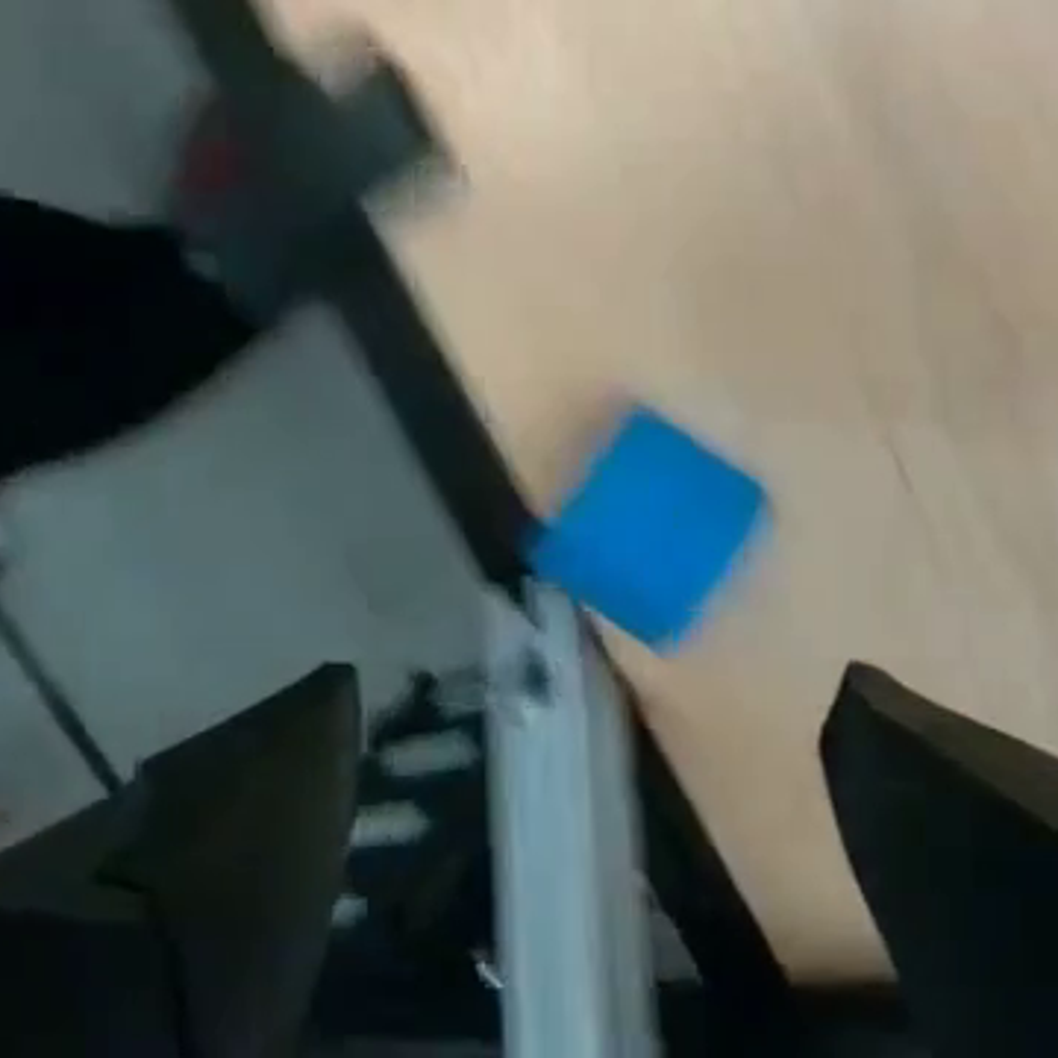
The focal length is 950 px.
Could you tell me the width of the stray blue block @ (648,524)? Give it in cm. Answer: 3.2
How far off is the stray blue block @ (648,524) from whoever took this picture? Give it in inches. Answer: 6.6
